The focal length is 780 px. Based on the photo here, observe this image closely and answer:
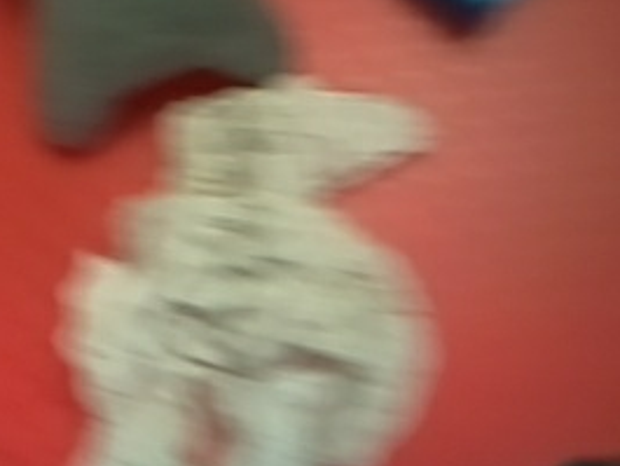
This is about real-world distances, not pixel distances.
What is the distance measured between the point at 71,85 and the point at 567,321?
4.91 inches

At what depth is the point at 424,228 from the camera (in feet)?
0.592

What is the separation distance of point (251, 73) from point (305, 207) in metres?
0.033

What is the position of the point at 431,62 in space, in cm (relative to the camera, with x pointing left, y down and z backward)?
(-2.8, -4.0, -18.6)

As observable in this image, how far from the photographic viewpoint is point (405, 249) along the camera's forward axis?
0.180m

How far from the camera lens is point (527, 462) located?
17.3cm

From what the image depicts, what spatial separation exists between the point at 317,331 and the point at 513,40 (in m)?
0.083

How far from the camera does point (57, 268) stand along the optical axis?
18.0cm

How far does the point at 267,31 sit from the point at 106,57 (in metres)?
0.037

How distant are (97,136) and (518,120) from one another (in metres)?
0.099

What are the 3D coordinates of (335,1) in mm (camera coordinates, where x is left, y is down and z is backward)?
(-6, -55, -188)

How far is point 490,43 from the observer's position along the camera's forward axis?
7.36 inches

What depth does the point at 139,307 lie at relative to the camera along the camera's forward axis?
0.172 meters

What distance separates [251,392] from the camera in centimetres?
16.9

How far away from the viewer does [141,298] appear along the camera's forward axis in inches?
6.80

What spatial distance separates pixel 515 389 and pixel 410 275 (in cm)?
3.5

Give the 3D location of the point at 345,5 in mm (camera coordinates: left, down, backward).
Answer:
(-8, -54, -188)

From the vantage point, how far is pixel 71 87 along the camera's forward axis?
176mm
